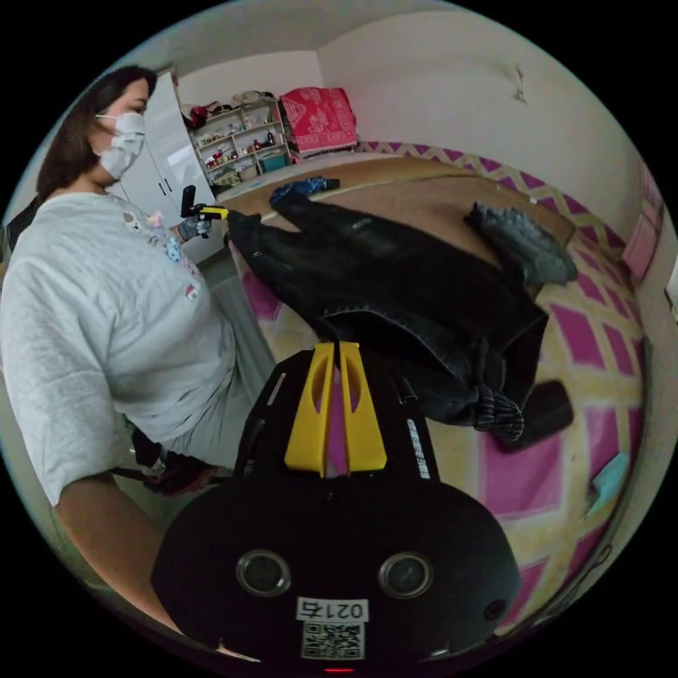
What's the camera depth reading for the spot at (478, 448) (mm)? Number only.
230

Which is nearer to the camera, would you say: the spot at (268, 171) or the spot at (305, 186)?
spot at (305, 186)

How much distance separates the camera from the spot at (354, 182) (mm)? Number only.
945

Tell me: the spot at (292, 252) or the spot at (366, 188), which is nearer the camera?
spot at (292, 252)

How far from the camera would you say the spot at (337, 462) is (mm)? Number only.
257

